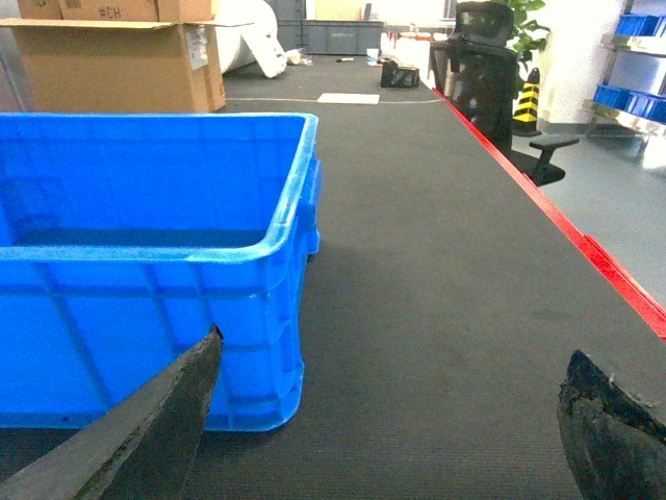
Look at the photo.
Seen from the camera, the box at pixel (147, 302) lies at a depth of 25.1 cm.
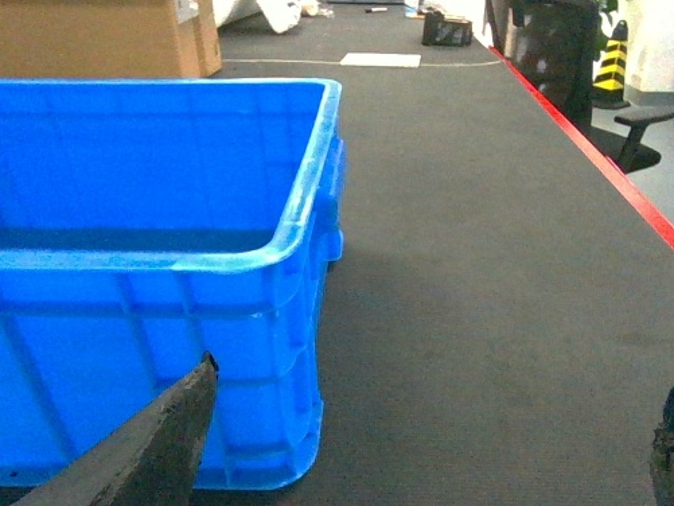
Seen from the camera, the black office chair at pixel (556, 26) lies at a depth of 150.8 cm.
